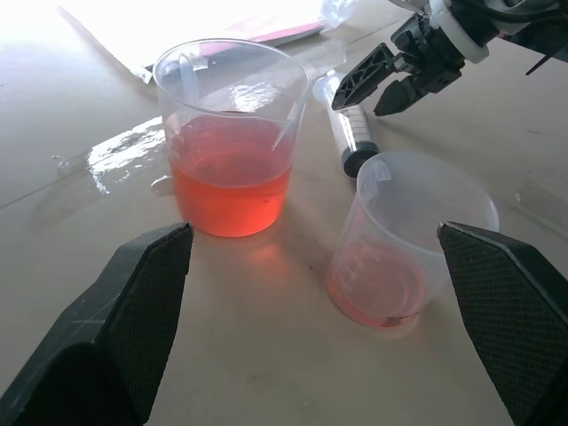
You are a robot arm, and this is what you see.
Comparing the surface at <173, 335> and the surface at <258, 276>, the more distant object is the surface at <258, 276>.
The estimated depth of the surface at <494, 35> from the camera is twenty-five centimetres.
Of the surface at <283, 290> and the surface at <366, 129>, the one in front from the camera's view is the surface at <283, 290>.
